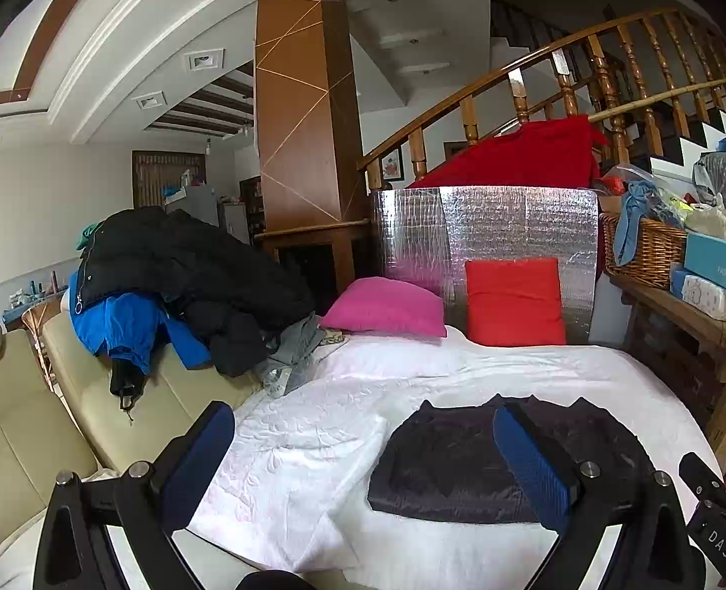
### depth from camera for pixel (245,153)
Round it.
476 cm.

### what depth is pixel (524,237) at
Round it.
116 cm.

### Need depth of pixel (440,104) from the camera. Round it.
118 cm.

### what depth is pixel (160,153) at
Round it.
353 cm.

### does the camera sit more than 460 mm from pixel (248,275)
Yes.

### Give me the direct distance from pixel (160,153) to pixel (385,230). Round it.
426 cm.

